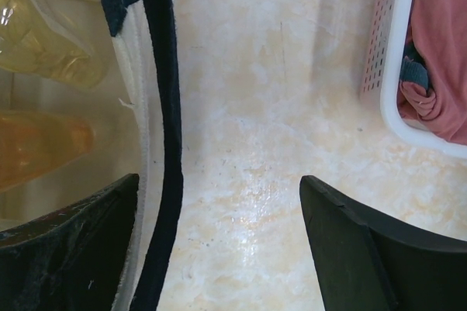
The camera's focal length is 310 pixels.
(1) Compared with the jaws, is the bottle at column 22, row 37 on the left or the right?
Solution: left
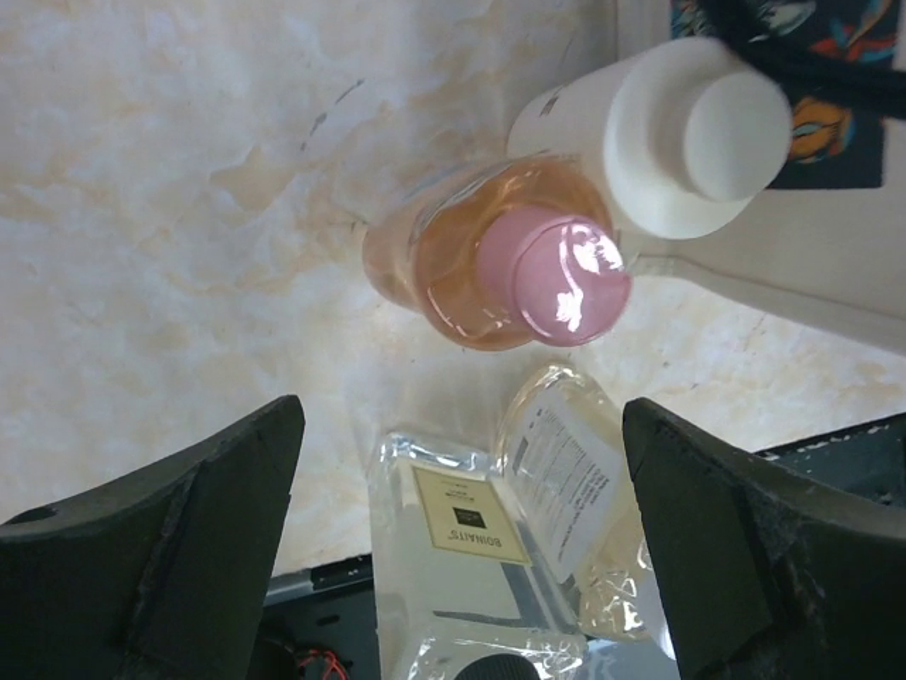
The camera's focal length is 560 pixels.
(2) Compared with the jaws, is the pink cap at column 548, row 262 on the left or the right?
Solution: right
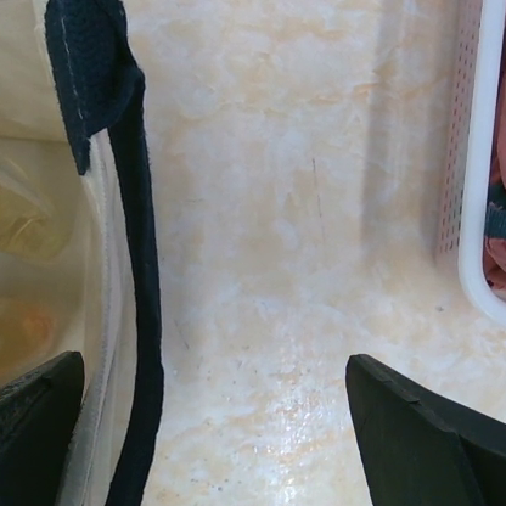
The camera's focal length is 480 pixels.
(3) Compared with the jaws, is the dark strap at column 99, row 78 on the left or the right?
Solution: left
